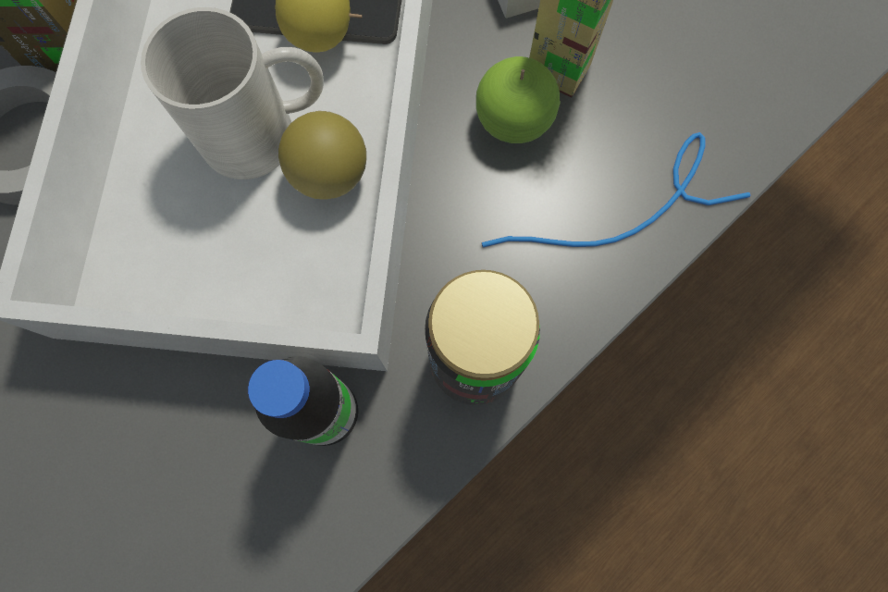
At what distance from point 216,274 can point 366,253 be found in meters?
0.118

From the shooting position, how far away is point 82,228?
51.5 centimetres

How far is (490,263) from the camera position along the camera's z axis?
0.524 metres

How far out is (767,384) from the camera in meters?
1.400

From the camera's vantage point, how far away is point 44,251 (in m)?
0.472

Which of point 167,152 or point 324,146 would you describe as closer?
point 324,146

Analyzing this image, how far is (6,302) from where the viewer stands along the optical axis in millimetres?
440

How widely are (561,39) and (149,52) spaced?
11.62 inches

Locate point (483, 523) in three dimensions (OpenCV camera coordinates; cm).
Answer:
(7.9, 45.7, 133.1)

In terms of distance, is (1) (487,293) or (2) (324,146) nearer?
(1) (487,293)

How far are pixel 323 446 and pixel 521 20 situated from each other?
1.303ft

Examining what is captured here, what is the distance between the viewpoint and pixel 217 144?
48.3 centimetres

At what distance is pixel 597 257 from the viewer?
524mm

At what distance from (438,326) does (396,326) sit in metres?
0.140

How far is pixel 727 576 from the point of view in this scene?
1303 millimetres

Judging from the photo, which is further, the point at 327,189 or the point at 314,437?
the point at 327,189

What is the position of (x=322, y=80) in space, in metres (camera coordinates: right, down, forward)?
(-0.092, -0.163, 0.503)
